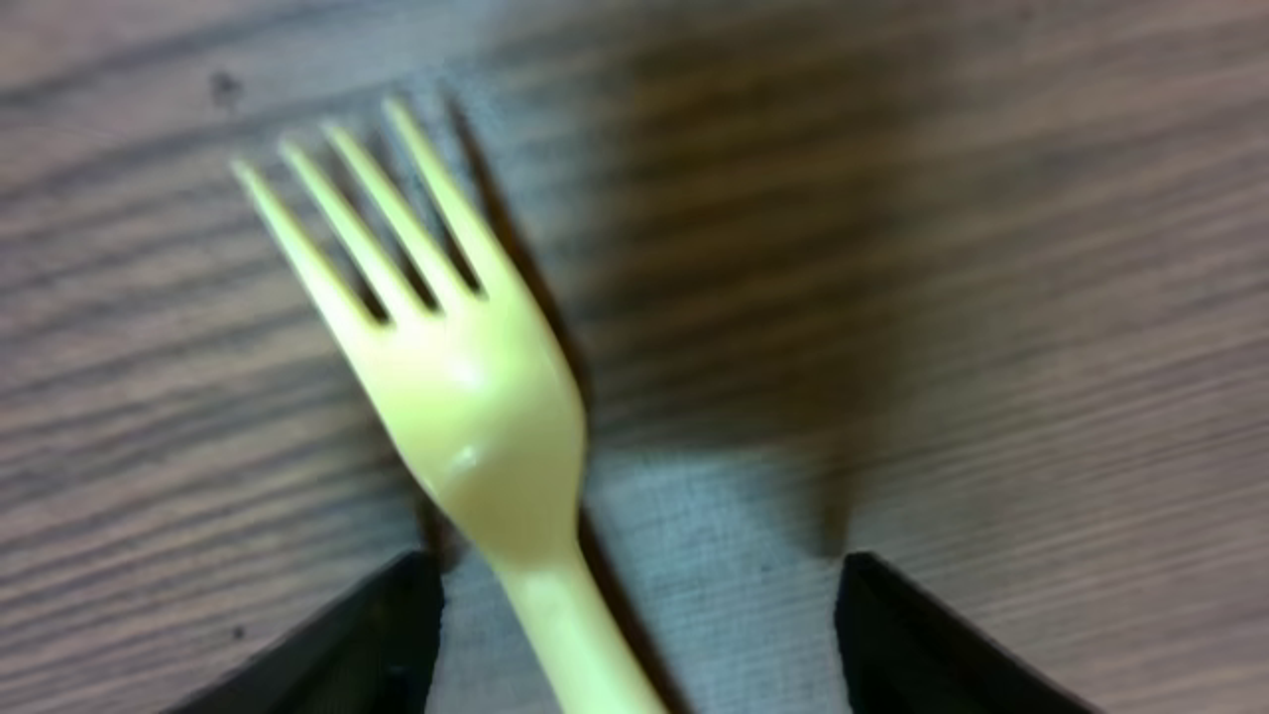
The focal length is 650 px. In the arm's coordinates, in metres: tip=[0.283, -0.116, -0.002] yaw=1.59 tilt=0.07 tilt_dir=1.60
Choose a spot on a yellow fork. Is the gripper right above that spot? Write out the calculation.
Yellow fork: at (461, 367)
Going straight down, the gripper lands at: (624, 556)
Gap right in the image: about -0.021 m
Gap up in the image: about 0.035 m
Image right, in the arm's axes = (cos(yaw), sin(yaw)) = (cos(1.59), sin(1.59)) = (-0.019, 1.000)
Image up, in the arm's axes = (-sin(yaw), cos(yaw)) = (-1.000, -0.019)
Move = gap right * image right + gap up * image up = -0.021 * (-0.019, 1.000) + 0.035 * (-1.000, -0.019) = (-0.035, -0.022) m
New position = tip + move = (0.283, -0.116) + (-0.035, -0.022) = (0.248, -0.138) m
Length of the move = sqrt((-0.035)^2 + (-0.022)^2) = 0.041 m
Lined up (within 0.02 m)? 0.041 >= 0.02, so no
